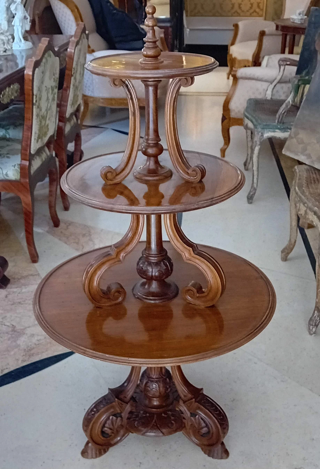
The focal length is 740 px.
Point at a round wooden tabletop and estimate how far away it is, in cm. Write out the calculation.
Position in the image: (154, 320)
Endpoints: (35, 314), (274, 309)
Size in the image = sqrt((274 - 35)^2 + (314 - 309)^2) = 239 px
True size: about 60.0 cm
Distance = focal length * true size / size in the image = 740 * 60.0 / 239 = 185.8 cm
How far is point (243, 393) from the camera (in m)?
2.278
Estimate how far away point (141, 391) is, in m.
2.150
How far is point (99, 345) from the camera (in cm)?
177.3
